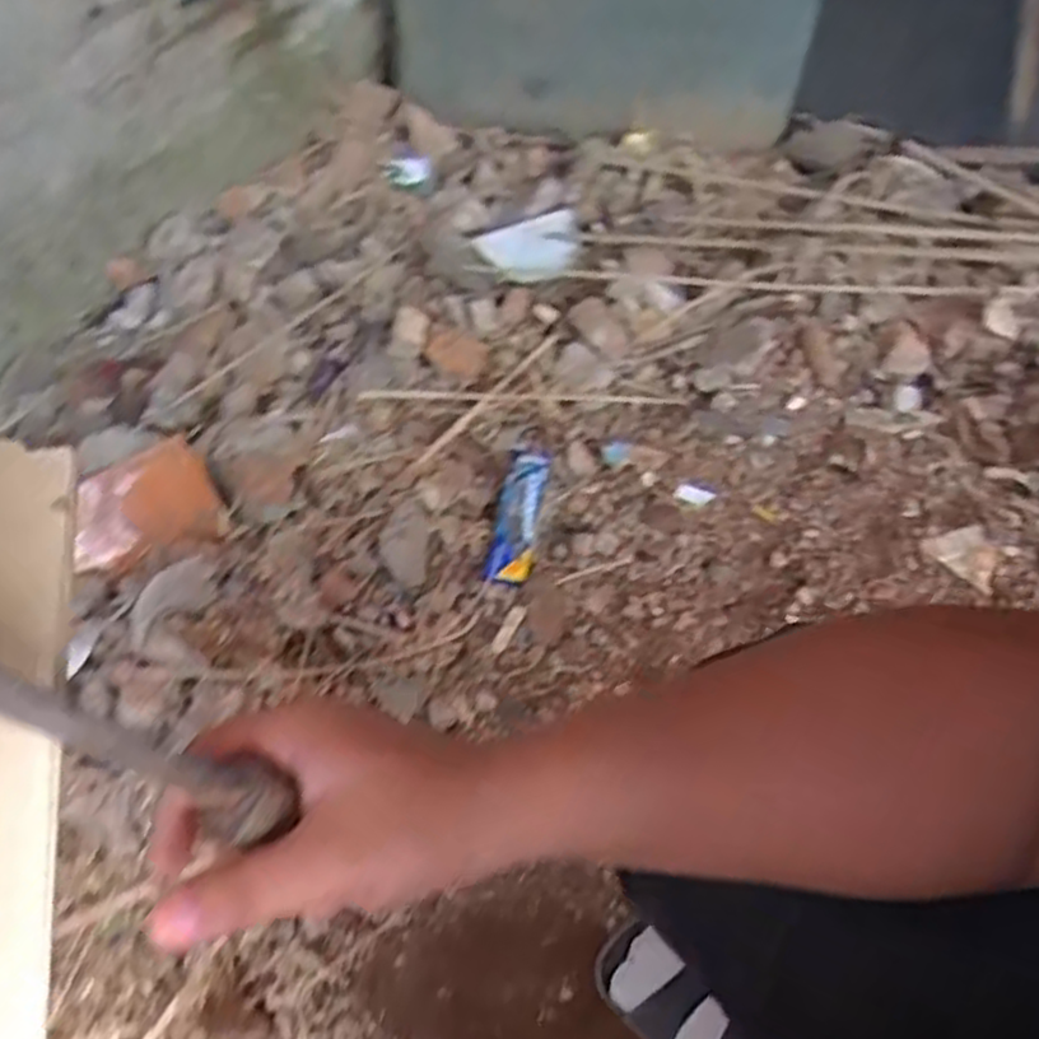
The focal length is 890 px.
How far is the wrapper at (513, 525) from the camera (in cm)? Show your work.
Edges: (532, 450), (505, 582)
Actual size: about 15.4 cm
Size in pixels = sqrt((532 - 505)^2 + (582 - 450)^2) = 135 px
Distance from the camera = focal length * actual size / size in pixels = 890 * 15.4 / 135 = 101.5 cm
